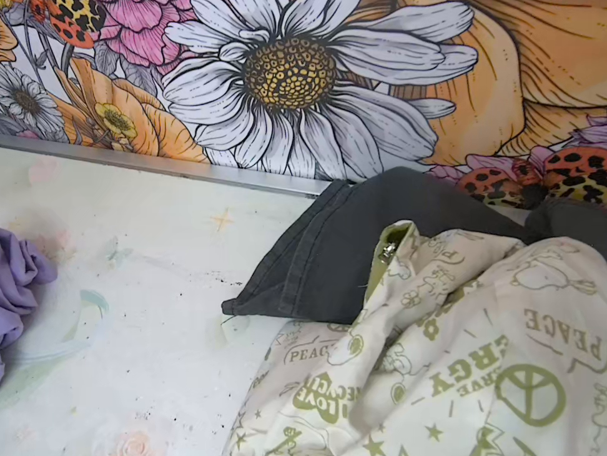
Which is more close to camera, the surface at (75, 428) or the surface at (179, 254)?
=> surface at (75, 428)
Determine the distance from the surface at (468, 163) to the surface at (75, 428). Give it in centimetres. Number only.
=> 49.0
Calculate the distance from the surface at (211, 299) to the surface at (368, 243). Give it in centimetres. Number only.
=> 18.1
